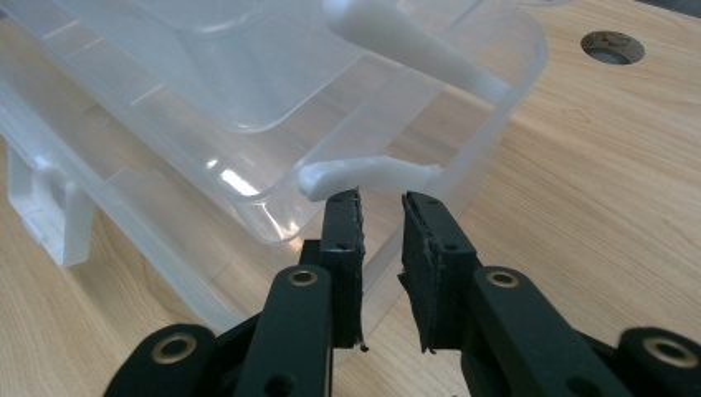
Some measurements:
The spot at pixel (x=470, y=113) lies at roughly 11.1 inches from the camera.
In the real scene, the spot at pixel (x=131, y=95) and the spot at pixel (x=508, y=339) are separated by 14.0 inches, point to point.
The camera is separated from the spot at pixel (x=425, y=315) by 3.2 inches.
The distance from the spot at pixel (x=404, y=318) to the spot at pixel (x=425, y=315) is 5.0 inches.
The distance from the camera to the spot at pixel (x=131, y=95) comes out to 12.4 inches.
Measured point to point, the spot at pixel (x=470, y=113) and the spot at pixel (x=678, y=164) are 5.6 inches apart.
